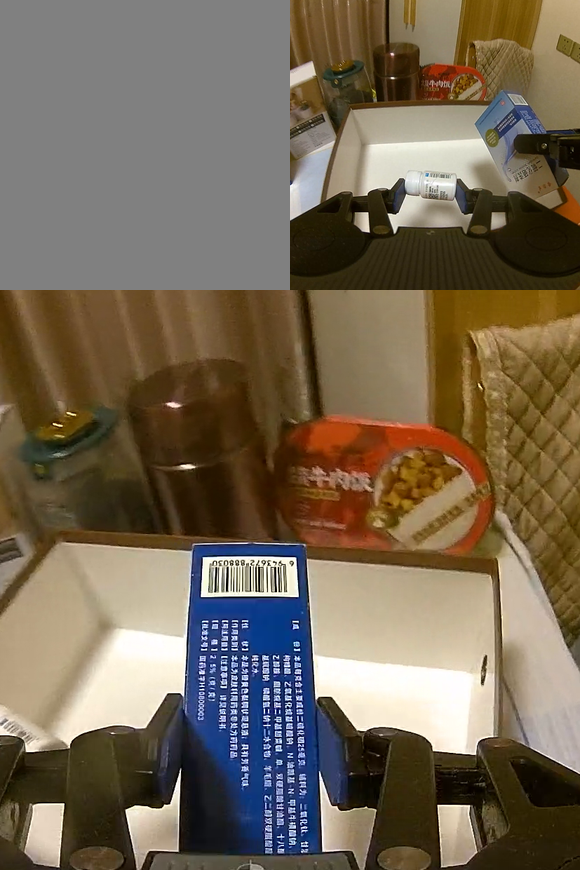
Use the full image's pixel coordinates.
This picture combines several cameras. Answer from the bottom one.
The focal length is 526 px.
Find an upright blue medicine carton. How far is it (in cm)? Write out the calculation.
Pixel: (247, 659)
Edges: (184, 698), (315, 698)
Size in pixels = 315 - 184 = 131 px
True size ≈ 3.3 cm
Distance from the camera = focal length × true size / size in pixels = 526 × 3.3 / 131 = 13.3 cm
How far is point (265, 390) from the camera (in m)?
1.41
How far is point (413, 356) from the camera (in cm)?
54.2
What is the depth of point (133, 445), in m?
0.48
